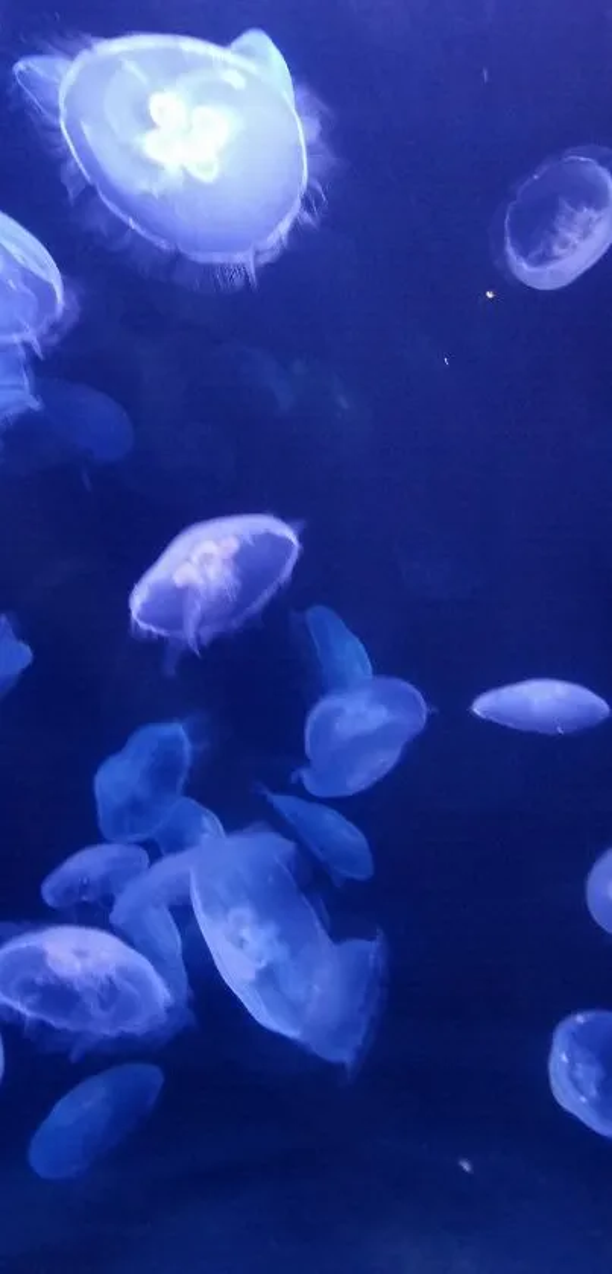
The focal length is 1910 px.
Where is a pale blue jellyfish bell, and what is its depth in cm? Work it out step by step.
Location: (182, 143)
Endpoints: (25, 58), (298, 216)
Size in the image = sqrt((298 - 25)^2 + (216 - 58)^2) = 315 px
Real size ≈ 22.0 cm
Distance = focal length * real size / size in the image = 1910 * 22.0 / 315 = 133.4 cm
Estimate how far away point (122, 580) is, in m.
1.413
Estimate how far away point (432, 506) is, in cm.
140.9
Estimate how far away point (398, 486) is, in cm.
140.6
